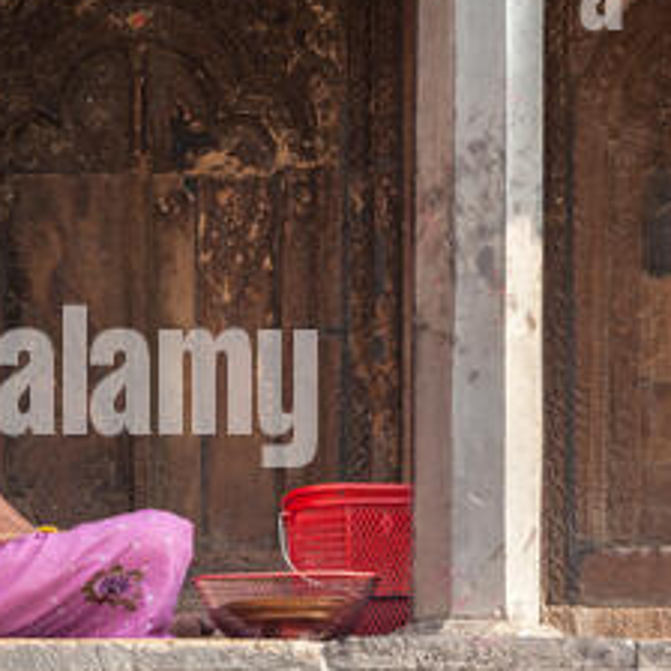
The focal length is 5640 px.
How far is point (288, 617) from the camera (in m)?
15.040
